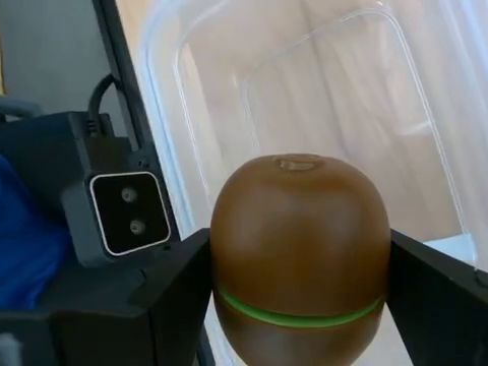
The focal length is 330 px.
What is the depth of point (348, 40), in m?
0.153
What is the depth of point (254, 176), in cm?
9.0
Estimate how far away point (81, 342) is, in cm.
4.2
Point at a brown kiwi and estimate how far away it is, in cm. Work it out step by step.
Pixel: (298, 239)
Opposite edges: (212, 259), (388, 259)
Apparent span = 388 - 212 = 176 px
Actual span ≈ 4.7 cm
Distance = focal length · actual span / apparent span = 330 · 4.7 / 176 = 8.8 cm
